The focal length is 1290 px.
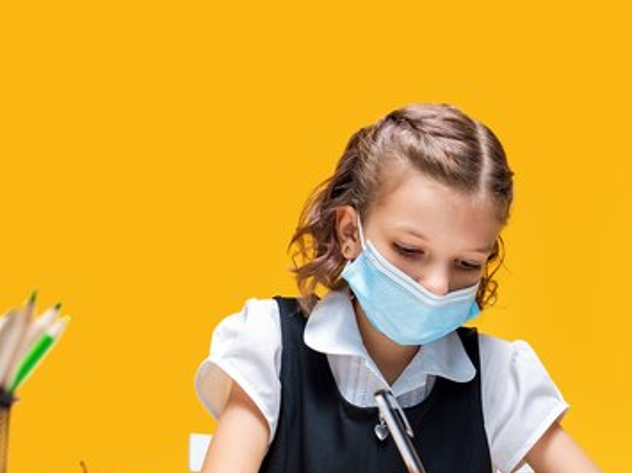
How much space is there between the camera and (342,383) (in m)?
1.59

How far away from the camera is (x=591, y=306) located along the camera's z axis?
2.55m

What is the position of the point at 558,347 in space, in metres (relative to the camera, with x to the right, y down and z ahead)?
(0.48, 0.22, 2.55)

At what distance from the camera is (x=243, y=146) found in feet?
8.90

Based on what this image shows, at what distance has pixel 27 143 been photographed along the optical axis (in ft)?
8.72

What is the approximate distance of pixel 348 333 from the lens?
1556 mm

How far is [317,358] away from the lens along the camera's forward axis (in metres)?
1.60

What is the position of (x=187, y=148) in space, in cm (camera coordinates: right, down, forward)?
(-27, -18, 270)

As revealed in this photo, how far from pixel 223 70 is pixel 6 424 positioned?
82.8 inches

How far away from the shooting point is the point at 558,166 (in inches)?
104

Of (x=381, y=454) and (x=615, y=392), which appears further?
(x=615, y=392)

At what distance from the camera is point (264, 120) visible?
2.72 m

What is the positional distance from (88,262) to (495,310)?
82 centimetres

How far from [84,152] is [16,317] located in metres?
2.04

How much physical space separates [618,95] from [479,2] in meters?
0.36

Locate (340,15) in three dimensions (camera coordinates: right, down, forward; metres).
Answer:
(0.05, -0.47, 2.75)

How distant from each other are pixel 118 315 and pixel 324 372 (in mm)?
1073

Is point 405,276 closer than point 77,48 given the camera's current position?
Yes

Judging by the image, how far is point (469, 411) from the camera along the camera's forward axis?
1629 mm

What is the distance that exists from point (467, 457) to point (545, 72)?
1.26 meters
